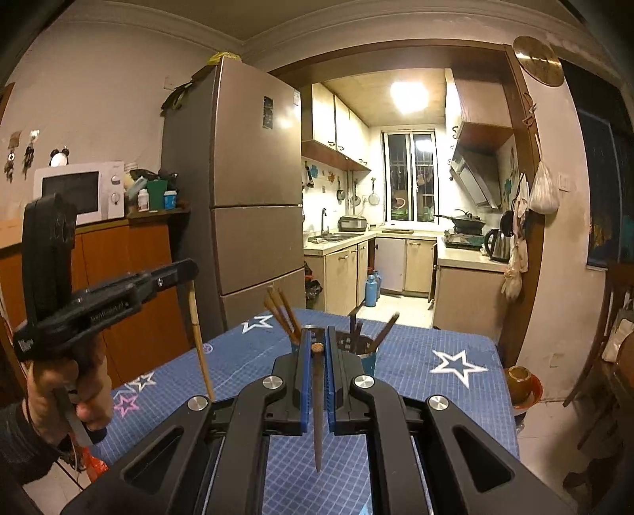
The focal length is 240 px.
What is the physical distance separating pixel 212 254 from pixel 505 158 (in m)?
2.005

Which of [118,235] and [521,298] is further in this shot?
[521,298]

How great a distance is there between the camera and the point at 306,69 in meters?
1.231

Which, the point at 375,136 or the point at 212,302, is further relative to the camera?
the point at 375,136

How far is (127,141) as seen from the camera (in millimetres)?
880

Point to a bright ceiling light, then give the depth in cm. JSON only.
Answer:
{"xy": [407, 98], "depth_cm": 197.7}

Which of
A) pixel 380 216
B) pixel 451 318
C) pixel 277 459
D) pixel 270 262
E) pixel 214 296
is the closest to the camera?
pixel 277 459

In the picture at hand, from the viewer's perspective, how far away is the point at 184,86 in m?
0.830

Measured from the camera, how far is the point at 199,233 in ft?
3.064

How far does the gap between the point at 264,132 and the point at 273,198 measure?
320 millimetres

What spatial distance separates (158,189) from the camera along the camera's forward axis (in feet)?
2.706

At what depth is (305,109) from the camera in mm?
1713

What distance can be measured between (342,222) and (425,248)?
113.1 cm

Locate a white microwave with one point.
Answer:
[79,192]

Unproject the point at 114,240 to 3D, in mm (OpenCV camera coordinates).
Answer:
(-769, -115, 694)

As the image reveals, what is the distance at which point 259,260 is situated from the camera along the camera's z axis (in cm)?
106.7

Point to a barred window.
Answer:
(411,177)

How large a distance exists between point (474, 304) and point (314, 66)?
184.4 centimetres

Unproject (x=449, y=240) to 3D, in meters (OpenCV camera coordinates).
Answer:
(1.099, -0.246, 1.777)

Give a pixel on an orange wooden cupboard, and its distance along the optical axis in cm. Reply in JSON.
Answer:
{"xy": [148, 244], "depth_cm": 83.5}

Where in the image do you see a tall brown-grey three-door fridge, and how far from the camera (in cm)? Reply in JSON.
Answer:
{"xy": [257, 191], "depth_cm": 99.8}

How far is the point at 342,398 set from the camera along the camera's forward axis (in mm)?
74
